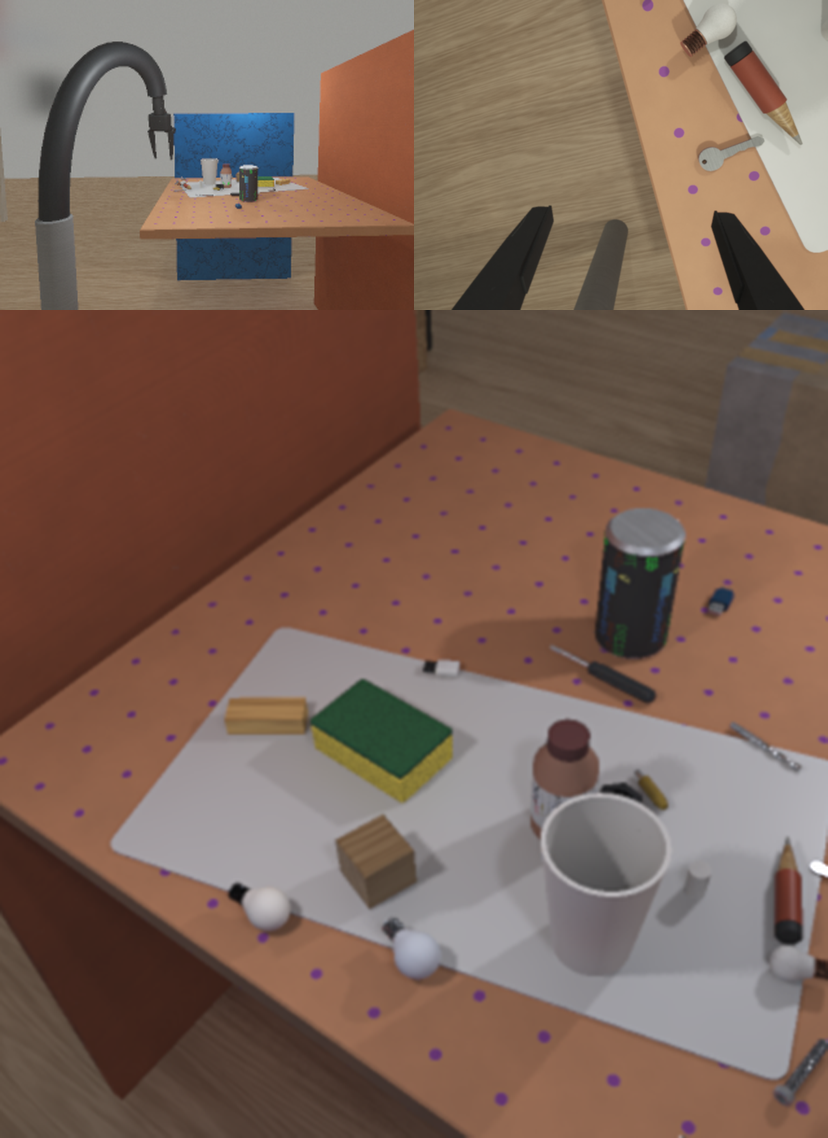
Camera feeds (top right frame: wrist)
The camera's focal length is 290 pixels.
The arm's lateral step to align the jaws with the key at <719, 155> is 7.0 cm right.
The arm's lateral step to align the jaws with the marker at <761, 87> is 9.0 cm right.
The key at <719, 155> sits 23.2 cm from the camera.
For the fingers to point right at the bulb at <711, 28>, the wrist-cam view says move up.
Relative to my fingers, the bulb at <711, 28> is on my right.
